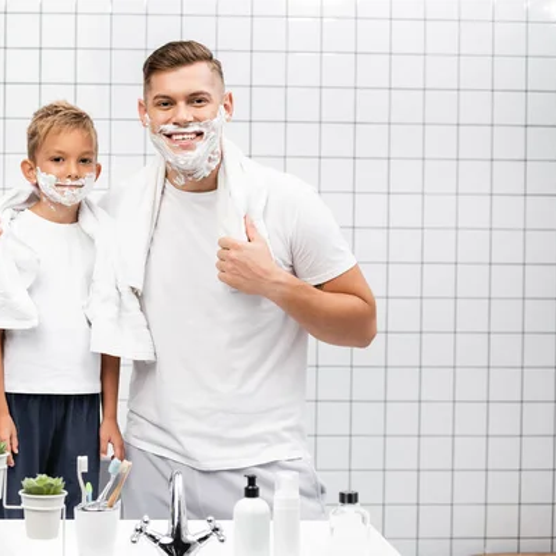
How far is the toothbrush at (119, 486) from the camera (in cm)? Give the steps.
Opposite edges: (128, 460), (110, 507)
Real size parallel to the image plane ~ 8.3 cm
Size in pixels = sqrt((128 - 110)**2 + (507 - 460)**2) = 50 px
Focal length ~ 1080 px
Distance = focal length * real size / size in pixels = 1080 * 8.3 / 50 = 179.3 cm
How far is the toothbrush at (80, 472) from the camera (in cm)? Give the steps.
Opposite edges: (80, 455), (86, 504)
Real size parallel to the image plane ~ 7.8 cm
Size in pixels = sqrt((86 - 80)**2 + (504 - 455)**2) = 49 px
Distance = focal length * real size / size in pixels = 1080 * 7.8 / 49 = 171.9 cm
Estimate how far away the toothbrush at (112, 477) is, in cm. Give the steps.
Opposite edges: (117, 458), (101, 503)
Real size parallel to the image plane ~ 7.8 cm
Size in pixels = sqrt((117 - 101)**2 + (503 - 458)**2) = 48 px
Distance = focal length * real size / size in pixels = 1080 * 7.8 / 48 = 175.5 cm
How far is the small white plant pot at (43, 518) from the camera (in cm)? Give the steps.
Opposite edges: (43, 495), (43, 540)
Real size parallel to the image plane ~ 7.6 cm
Size in pixels = 540 - 495 = 45 px
Distance = focal length * real size / size in pixels = 1080 * 7.6 / 45 = 182.4 cm
